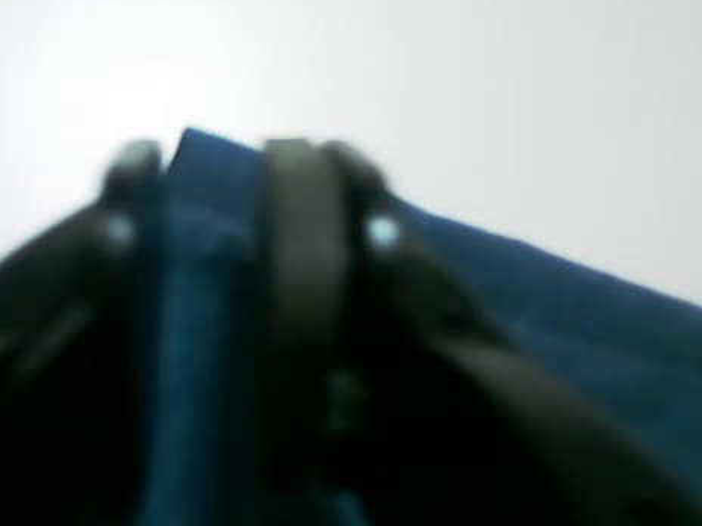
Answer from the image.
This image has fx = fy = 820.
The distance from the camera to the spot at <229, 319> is 5 inches.
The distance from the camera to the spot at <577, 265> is 6 inches.
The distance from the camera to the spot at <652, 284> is 7 inches.
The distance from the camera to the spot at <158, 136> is 6 inches.
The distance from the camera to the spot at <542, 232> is 7 inches.
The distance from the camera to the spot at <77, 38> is 6 inches.
